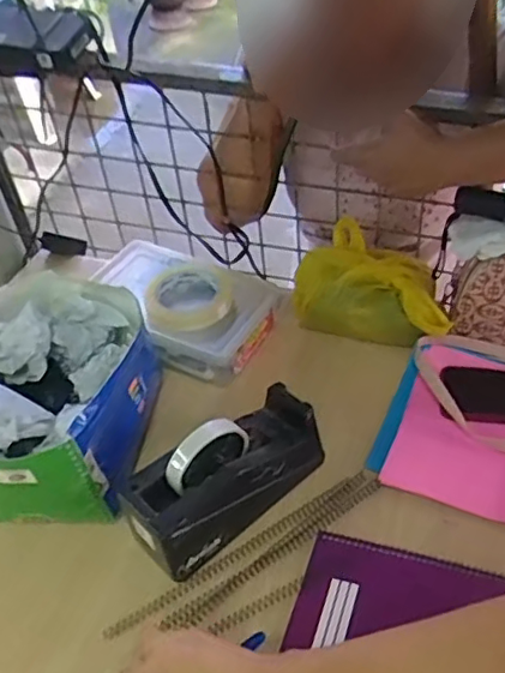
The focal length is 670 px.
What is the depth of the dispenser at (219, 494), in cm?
65.5
